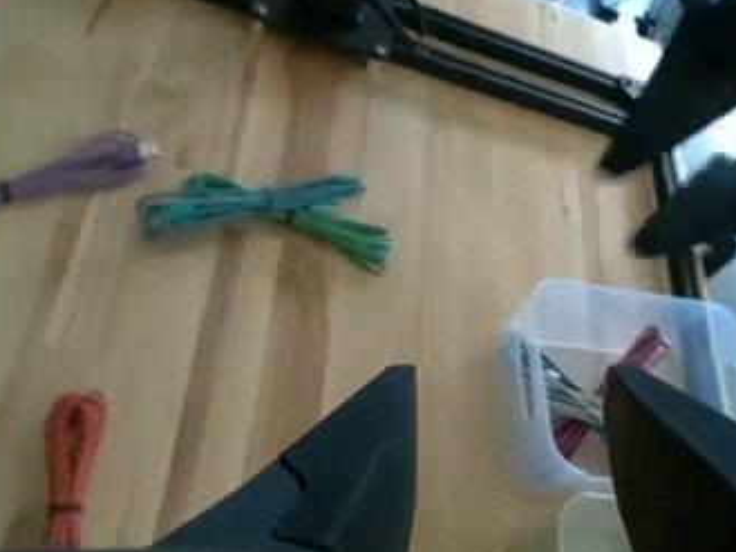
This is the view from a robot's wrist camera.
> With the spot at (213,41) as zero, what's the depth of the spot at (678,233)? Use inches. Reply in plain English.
Depth difference is -13 in.
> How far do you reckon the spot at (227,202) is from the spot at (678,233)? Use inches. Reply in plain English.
Best guess: 13 in.
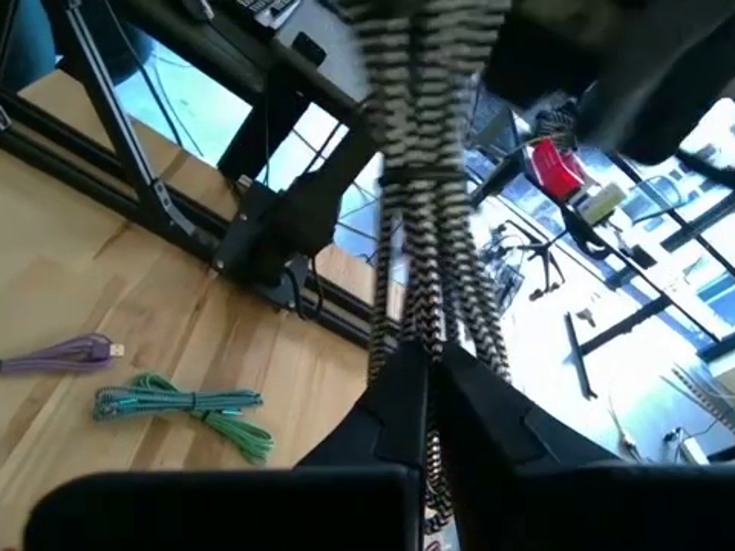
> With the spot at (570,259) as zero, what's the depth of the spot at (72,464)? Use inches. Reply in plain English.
Depth difference is -137 in.
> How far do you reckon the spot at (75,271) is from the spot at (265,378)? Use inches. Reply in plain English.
Best guess: 9 in.
